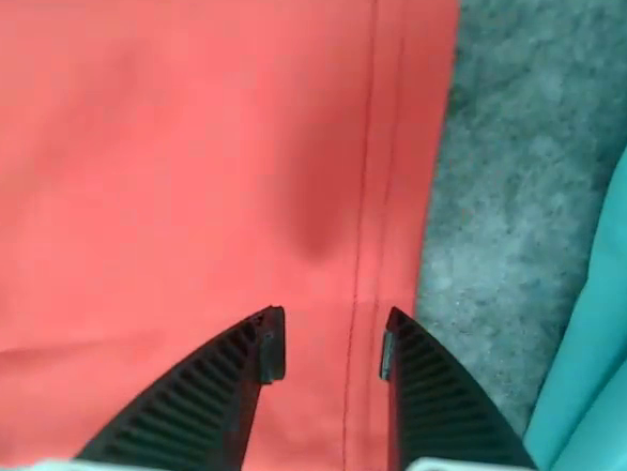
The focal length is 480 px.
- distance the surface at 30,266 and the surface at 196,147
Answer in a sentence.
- I'd say 63 mm.
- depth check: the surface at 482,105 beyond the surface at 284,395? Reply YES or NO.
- NO
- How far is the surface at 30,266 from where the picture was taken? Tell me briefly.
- Around 146 mm.
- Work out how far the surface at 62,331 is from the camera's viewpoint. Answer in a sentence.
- I'd estimate 153 mm.
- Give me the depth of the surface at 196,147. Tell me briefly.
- About 134 mm.
